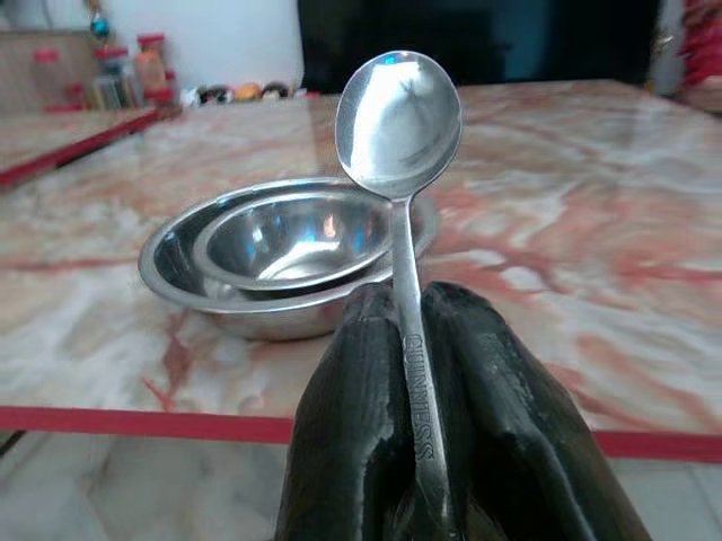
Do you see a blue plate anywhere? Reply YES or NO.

NO.

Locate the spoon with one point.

column 399, row 112

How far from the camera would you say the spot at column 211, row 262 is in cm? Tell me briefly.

Close to 26.5 cm.

